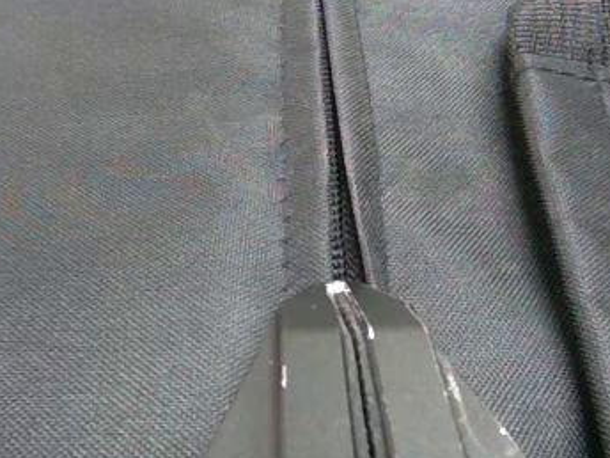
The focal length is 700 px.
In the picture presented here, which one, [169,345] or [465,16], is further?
[465,16]

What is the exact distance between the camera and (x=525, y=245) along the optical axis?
0.114 m

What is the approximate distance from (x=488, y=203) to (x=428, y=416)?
0.059 meters

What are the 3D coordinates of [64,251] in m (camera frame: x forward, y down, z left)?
(0.114, 0.004, 0.040)

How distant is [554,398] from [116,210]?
75 millimetres

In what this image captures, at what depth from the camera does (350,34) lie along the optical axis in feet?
0.475

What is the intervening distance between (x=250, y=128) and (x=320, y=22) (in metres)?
0.035

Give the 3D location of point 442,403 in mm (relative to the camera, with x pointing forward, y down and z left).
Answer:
(68, 17, -13)

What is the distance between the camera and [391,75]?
0.137m

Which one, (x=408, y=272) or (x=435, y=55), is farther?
(x=435, y=55)

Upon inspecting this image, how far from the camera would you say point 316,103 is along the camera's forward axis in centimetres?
13.0

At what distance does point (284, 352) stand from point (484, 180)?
60 mm

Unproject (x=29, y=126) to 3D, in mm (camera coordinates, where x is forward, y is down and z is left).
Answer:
(135, -20, 54)

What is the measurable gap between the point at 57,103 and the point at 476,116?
82 millimetres

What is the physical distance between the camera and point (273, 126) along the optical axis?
12.9 cm

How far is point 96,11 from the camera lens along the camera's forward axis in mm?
161

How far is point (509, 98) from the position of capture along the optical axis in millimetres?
134

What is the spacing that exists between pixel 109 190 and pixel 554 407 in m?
0.079

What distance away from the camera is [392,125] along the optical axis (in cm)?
12.8

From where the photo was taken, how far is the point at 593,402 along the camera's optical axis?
9.7 centimetres
